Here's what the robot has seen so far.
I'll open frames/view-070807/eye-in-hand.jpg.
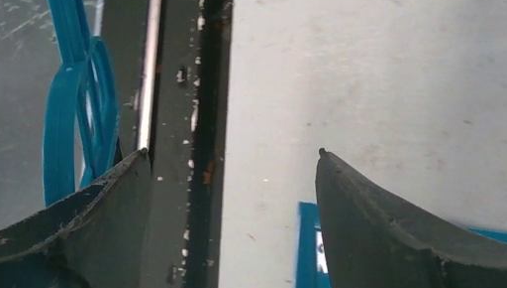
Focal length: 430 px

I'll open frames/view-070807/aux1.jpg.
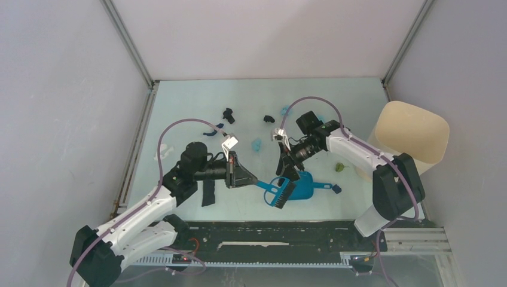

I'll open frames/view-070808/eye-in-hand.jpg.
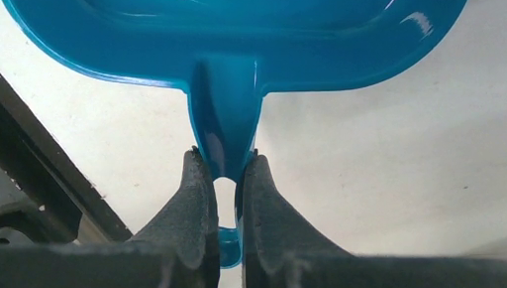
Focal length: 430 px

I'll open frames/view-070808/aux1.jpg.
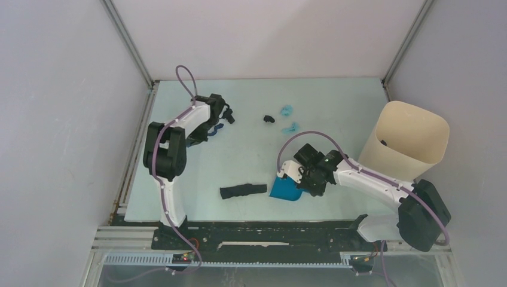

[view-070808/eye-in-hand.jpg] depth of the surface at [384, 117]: 0.206 m
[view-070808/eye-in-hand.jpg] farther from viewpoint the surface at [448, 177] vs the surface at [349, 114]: the surface at [448, 177]
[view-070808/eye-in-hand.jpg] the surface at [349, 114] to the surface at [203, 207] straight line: 0.123 m
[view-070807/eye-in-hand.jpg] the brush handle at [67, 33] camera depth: 0.124 m
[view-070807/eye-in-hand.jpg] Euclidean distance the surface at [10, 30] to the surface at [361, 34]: 0.411 m
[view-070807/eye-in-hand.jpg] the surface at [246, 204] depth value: 0.307 m
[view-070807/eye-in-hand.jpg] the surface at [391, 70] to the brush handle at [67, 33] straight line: 0.195 m
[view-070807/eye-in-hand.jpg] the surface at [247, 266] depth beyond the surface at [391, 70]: 0.045 m
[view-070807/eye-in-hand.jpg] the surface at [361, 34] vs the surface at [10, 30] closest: the surface at [361, 34]
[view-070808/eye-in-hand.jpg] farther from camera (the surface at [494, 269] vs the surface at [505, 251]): the surface at [505, 251]
